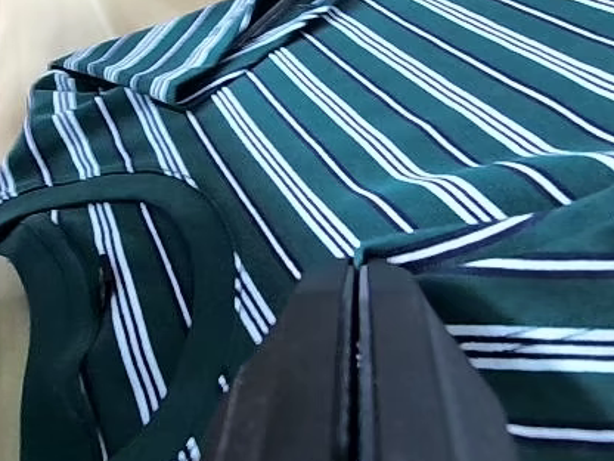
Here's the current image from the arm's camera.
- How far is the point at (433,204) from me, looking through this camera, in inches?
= 5.4
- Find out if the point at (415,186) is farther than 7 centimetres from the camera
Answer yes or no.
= Yes.
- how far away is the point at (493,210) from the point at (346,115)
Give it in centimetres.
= 8.3
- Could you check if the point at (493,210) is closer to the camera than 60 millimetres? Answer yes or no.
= No.
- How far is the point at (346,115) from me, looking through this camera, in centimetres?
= 18.5
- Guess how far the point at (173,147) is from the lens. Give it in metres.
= 0.207
